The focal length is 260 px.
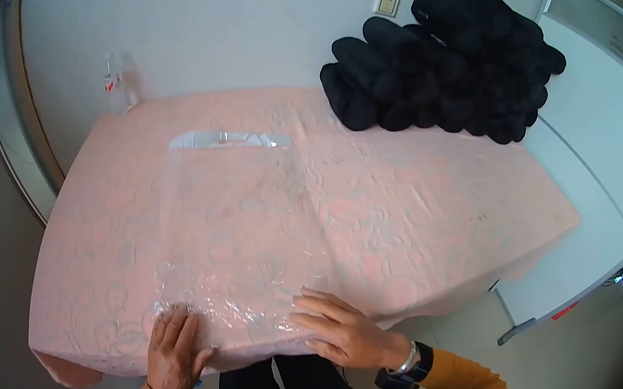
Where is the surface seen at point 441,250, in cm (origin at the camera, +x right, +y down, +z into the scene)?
(26.1, 11.0, 47.4)

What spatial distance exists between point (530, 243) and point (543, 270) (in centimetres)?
64.1

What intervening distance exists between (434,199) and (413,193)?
0.054 metres

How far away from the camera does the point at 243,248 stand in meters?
0.425

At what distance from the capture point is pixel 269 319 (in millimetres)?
348

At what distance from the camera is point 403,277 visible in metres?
0.425

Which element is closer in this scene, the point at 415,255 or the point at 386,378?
the point at 386,378

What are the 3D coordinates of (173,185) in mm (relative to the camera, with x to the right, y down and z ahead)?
(-287, -24, 489)

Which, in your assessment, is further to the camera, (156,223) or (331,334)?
(156,223)

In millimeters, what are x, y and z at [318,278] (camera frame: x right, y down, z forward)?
(10, 134, 402)

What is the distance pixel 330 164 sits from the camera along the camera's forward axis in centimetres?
60.7

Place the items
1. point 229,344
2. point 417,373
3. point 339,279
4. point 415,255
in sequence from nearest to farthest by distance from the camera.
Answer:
point 417,373 → point 229,344 → point 339,279 → point 415,255

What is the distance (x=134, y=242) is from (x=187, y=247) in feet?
0.374

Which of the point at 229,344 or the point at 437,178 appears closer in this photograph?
the point at 229,344

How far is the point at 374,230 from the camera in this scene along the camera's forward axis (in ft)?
1.614

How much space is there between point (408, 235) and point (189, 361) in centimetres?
44.8

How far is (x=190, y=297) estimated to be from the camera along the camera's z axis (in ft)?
1.155

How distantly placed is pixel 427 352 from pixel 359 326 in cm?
11.7

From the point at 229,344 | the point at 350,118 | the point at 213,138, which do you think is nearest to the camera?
the point at 229,344

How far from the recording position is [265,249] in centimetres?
42.9

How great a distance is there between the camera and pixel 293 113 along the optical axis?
2.418 ft

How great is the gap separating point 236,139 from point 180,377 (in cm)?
50.7

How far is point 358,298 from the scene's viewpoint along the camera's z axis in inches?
15.31
